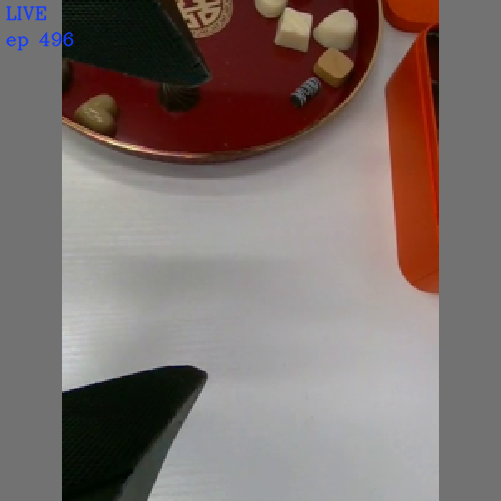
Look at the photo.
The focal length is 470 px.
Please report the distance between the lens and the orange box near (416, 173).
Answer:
About 302 millimetres
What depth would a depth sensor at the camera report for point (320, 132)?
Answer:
About 344 millimetres
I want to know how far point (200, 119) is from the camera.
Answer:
About 327 millimetres
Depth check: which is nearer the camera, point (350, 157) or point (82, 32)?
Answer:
Point (82, 32)
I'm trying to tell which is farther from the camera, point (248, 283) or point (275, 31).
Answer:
Point (275, 31)
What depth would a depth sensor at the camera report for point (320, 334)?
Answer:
About 298 millimetres
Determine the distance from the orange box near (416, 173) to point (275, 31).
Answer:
About 164 millimetres
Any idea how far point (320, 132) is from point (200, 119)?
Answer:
About 90 millimetres
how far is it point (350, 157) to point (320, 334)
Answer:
About 133 millimetres
